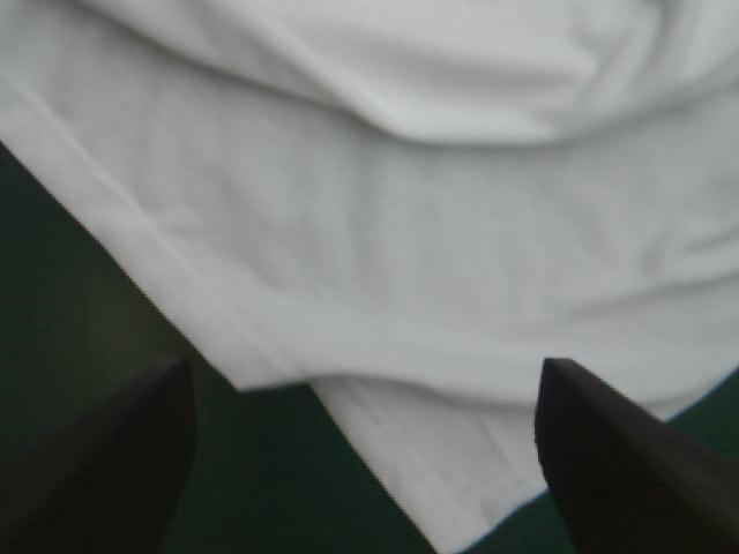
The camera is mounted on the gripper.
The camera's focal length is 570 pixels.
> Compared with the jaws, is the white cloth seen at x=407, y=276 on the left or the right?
To reach the white cloth seen at x=407, y=276, the hand has to go right.
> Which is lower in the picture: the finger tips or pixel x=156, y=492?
Pixel x=156, y=492 is lower in the picture.
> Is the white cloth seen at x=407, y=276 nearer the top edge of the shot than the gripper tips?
Yes.
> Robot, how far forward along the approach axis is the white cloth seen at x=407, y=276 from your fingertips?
The forward offset of the white cloth seen at x=407, y=276 from the gripper's fingertips along the tool axis is 12.2 cm.
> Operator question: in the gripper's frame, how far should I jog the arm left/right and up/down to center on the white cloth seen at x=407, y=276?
The sideways and vertical offset from the gripper's axis to the white cloth seen at x=407, y=276 is 1.8 cm to the right and 2.5 cm down.
